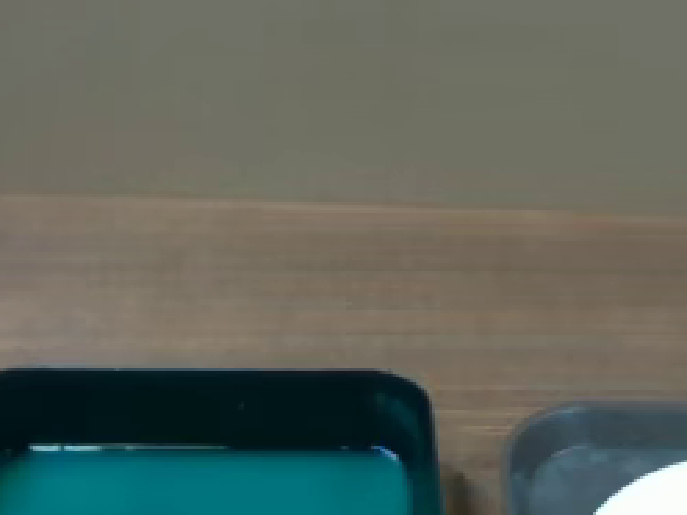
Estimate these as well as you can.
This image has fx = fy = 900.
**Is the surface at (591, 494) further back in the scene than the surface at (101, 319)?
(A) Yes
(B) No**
(B)

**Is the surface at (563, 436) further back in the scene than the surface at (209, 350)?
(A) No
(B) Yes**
(A)

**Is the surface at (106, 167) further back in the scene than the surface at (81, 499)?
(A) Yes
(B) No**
(A)

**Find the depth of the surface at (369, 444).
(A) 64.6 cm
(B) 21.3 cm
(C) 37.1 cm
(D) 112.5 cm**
(C)

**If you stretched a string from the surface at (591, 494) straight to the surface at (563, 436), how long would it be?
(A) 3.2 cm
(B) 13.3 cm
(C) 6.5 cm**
(A)

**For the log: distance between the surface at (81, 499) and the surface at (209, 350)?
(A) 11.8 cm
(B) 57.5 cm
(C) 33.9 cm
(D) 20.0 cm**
(A)

